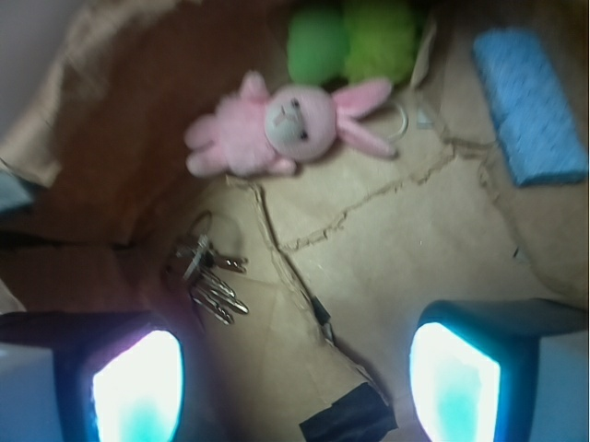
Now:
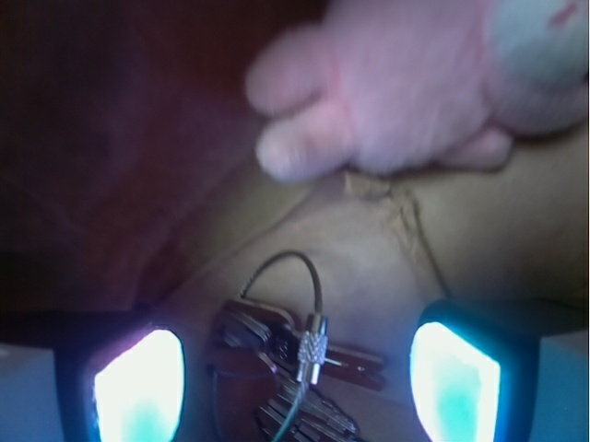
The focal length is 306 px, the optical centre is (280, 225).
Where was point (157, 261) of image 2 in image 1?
[143, 216]
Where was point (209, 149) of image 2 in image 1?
[171, 161]
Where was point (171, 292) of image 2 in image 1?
[150, 234]
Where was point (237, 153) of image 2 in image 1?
[185, 163]
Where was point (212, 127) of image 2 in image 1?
[172, 151]
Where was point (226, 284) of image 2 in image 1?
[178, 229]
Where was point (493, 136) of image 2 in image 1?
[284, 160]
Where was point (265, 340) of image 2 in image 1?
[194, 254]
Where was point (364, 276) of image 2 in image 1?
[239, 223]
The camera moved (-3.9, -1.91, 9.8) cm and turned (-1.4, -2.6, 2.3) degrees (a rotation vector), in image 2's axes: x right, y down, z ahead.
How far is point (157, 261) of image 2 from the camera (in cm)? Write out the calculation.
Match in image 1: (143, 216)
Lens distortion: small
Corrected for the turn = (143, 216) rotated by (1.4, 2.6, -2.3) degrees = (159, 214)
Parallax in y = 214 - 261 = -47 px
Pixels from centre = 214 - 225 = -11 px
Depth = (focal length · move down - pixels from centre · move ahead) / parallax = (306 · (-1.91) - (-11) · 9.8) / (-47) = (-584.46 - (-107.8)) / (-47) = -476.66 / (-47) = 10.1 cm
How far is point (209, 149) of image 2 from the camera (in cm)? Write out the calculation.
Match in image 1: (171, 161)
Lens distortion: small
Corrected for the turn = (171, 161) rotated by (1.4, 2.6, -2.3) degrees = (183, 158)
Parallax in x = 183 - 209 = -26 px
Pixels from centre = 183 - 280 = -97 px
Depth = (focal length · move right - pixels from centre · move ahead) / parallax = (306 · (-3.9) - (-97) · 9.8) / (-26) = (-1193.4 - (-950.6)) / (-26) = -242.8 / (-26) = 9.3 cm
